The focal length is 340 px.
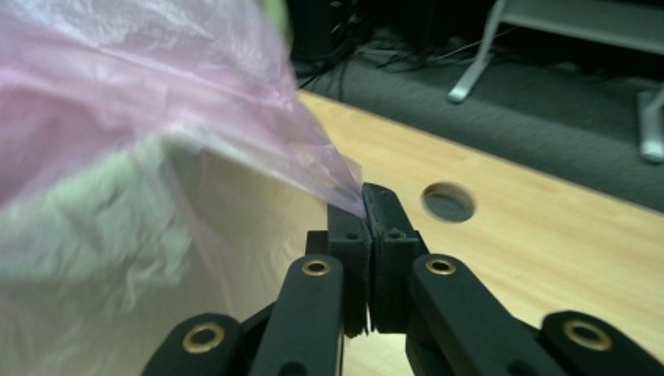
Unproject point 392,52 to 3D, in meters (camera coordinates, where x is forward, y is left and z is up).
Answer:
(1.858, -0.334, 0.741)

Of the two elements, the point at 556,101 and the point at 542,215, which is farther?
the point at 556,101

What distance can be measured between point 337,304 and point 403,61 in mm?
1915

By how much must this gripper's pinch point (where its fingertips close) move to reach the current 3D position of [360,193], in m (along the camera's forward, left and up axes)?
(0.005, -0.001, 0.005)

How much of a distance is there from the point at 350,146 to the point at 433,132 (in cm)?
114.6

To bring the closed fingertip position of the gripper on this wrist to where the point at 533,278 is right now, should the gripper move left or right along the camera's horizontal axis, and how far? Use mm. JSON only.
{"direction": "right", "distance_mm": 152}

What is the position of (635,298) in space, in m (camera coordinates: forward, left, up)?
(0.259, -0.233, -0.085)

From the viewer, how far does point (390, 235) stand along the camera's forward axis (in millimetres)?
80

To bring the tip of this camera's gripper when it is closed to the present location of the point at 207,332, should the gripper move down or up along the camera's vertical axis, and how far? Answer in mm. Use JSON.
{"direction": "down", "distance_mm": 17}

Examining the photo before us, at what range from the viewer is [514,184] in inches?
13.32

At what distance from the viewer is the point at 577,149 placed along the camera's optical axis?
136.5cm

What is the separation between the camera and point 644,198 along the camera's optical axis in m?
1.198

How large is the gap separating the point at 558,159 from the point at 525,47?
790 mm

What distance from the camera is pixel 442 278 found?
6.7cm

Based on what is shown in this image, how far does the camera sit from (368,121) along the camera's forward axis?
40.1 cm

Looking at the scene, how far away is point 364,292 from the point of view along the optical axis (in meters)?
0.078

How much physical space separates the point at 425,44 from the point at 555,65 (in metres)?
0.799

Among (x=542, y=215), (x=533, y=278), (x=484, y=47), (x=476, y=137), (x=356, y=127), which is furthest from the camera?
(x=484, y=47)

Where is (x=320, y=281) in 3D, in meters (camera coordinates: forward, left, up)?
(0.065, 0.002, -0.018)

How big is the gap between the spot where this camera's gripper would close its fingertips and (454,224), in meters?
0.217

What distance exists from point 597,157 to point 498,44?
0.833 m

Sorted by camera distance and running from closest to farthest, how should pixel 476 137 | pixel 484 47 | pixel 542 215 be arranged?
pixel 542 215 → pixel 476 137 → pixel 484 47

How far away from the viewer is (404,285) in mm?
77

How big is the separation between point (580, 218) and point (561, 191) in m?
0.032

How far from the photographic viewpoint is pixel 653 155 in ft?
4.244

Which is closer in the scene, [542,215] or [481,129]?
[542,215]

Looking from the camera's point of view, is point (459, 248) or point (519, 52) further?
point (519, 52)
